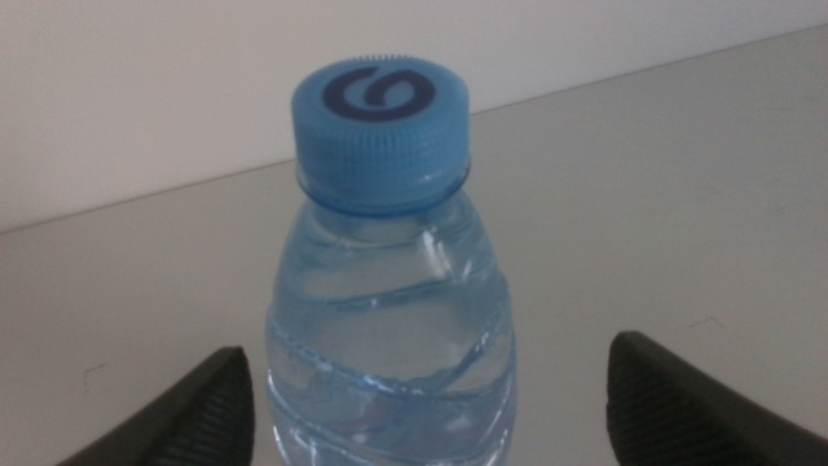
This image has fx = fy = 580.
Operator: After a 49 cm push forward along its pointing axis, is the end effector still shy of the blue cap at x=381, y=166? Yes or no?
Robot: No
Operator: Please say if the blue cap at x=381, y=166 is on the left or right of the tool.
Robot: Looks like left.
